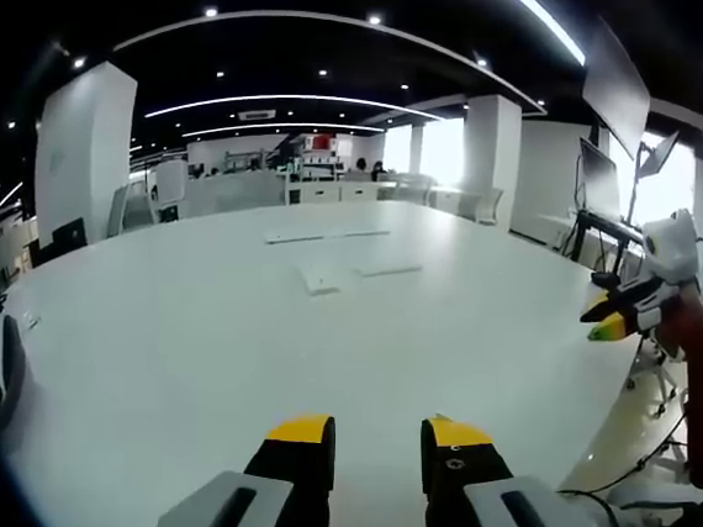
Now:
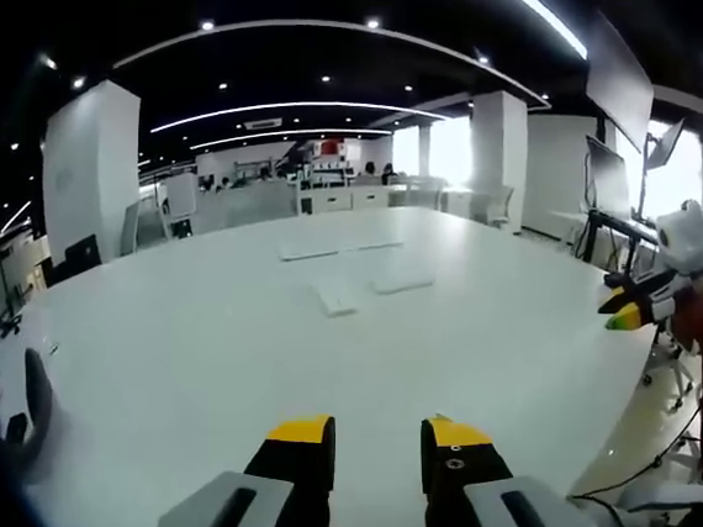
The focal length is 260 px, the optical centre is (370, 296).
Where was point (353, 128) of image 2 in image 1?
[346, 124]
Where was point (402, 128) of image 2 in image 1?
[395, 127]
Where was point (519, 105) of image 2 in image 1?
[514, 109]
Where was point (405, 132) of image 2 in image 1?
[397, 131]
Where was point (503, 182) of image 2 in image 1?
[493, 184]
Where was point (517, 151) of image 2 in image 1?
[510, 155]
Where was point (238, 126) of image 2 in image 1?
[232, 116]
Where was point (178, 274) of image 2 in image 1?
[154, 267]
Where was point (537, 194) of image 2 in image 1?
[527, 199]
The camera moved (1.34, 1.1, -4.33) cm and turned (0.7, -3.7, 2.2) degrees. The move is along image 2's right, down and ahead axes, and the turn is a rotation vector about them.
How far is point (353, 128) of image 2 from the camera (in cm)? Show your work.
In image 1: (346, 124)
Lens distortion: too large to triangulate
Estimated depth ≈ 562.1 cm
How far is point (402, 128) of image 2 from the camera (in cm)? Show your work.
In image 1: (395, 127)
Lens distortion: too large to triangulate
Estimated depth ≈ 557.8 cm
